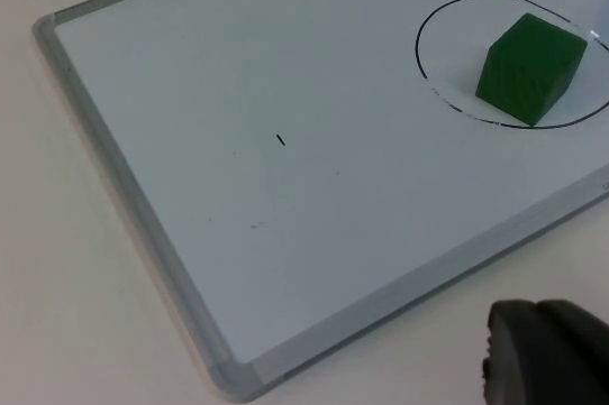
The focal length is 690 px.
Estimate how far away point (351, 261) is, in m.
0.436
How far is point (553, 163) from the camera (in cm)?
47.7
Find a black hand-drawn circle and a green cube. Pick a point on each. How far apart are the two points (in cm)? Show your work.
Black hand-drawn circle: at (439, 86), depth ≈ 52.9 cm
Green cube: at (529, 68), depth ≈ 47.0 cm
Offset across the image ≈ 4.6 cm
Depth offset = 52.9 - 47.0 = 5.9 cm
Distance = √(offset across the image² + depth offset²) = √(4.6² + 5.9²) = 7.5 cm
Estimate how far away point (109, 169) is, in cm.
49.7
